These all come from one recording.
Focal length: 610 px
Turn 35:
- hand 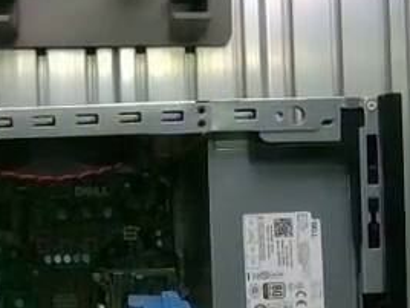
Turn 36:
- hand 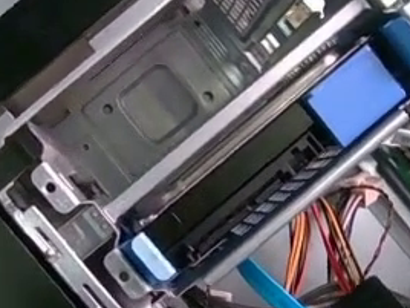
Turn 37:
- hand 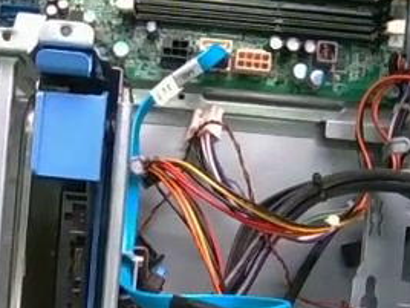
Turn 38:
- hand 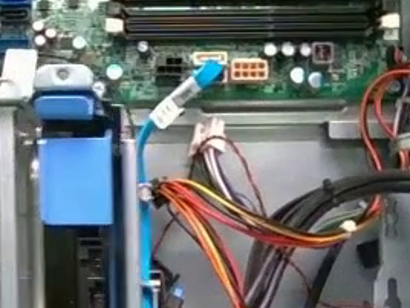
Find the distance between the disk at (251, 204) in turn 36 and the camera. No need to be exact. 20 cm
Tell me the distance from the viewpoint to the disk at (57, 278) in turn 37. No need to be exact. 19 cm
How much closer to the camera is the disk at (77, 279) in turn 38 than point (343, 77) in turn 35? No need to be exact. 33 cm
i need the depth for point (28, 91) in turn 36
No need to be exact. 18 cm
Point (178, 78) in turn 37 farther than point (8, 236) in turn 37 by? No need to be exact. 9 cm
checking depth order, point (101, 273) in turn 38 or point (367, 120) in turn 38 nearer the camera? point (101, 273) in turn 38
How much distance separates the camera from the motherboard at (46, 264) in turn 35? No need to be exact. 45 cm
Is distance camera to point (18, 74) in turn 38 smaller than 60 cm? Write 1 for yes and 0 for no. 1
